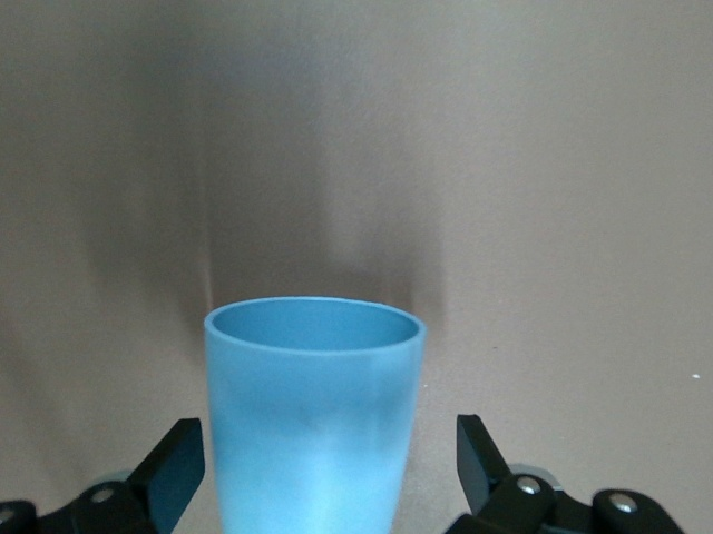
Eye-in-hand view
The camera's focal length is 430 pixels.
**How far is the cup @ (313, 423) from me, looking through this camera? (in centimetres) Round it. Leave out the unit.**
12

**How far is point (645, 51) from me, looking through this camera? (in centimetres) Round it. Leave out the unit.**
20

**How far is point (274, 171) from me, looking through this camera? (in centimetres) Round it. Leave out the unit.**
19

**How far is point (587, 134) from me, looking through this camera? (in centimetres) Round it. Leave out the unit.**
20

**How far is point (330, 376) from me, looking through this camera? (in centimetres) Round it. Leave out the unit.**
12

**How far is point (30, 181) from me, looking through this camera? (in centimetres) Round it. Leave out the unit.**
18

